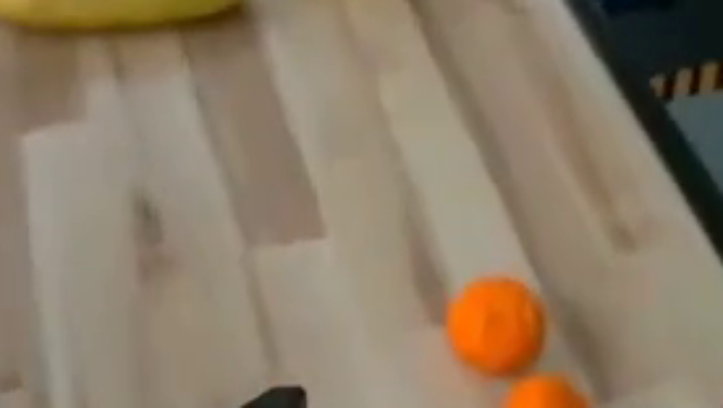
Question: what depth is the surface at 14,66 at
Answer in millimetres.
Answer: It's about 480 millimetres away.

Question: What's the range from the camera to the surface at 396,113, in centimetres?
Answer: Approximately 46.4 centimetres.

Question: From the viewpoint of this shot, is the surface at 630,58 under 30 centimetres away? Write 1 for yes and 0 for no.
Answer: 0

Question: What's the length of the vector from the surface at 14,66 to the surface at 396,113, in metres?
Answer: They're about 0.204 metres apart.

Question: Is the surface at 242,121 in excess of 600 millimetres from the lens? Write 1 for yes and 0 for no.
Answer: 0

